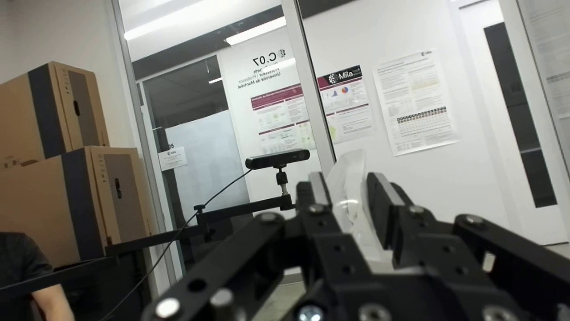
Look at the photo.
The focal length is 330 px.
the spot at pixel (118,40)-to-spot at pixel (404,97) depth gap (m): 1.04
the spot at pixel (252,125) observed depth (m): 3.41
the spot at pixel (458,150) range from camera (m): 3.19
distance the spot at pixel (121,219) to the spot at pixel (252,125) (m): 1.91
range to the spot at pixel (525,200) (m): 3.08
